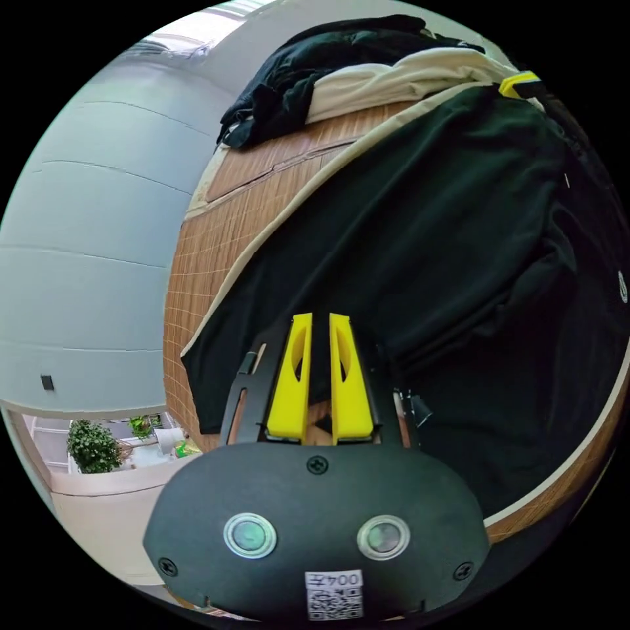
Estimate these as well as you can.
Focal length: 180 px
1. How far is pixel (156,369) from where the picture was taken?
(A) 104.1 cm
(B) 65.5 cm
(A)
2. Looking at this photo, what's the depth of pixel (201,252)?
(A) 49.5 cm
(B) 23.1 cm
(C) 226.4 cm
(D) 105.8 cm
(A)
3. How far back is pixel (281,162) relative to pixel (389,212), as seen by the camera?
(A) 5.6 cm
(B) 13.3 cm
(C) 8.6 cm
(B)
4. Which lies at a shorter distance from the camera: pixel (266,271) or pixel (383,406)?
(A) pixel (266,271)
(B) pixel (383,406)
(B)
